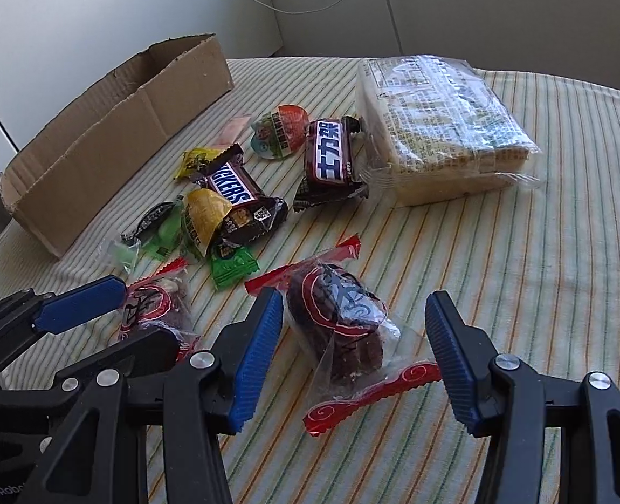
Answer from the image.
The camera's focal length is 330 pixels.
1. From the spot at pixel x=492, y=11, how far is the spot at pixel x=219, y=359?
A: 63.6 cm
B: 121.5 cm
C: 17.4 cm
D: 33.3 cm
A
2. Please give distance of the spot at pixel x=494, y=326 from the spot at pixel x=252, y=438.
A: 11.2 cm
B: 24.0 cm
A
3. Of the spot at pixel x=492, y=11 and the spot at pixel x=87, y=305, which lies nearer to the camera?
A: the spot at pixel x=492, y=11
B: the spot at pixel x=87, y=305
B
